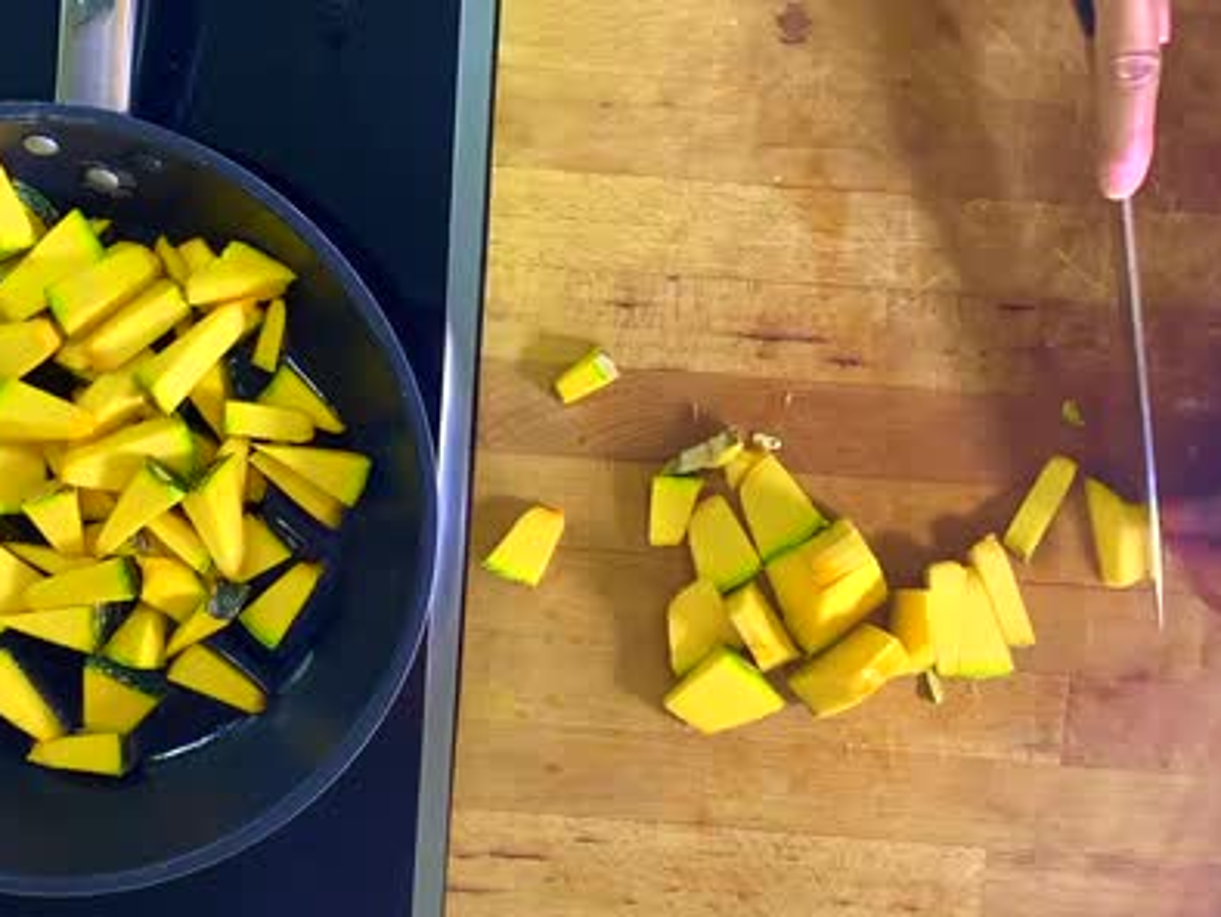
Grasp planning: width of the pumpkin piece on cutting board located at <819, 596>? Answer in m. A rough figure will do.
0.04 metres, roughly.
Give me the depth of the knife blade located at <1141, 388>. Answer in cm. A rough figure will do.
84 centimetres.
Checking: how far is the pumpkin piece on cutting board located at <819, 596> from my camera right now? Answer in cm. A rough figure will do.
84 centimetres from the camera.
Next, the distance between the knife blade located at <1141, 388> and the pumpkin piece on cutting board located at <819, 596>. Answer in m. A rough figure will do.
About 0.14 metres apart.
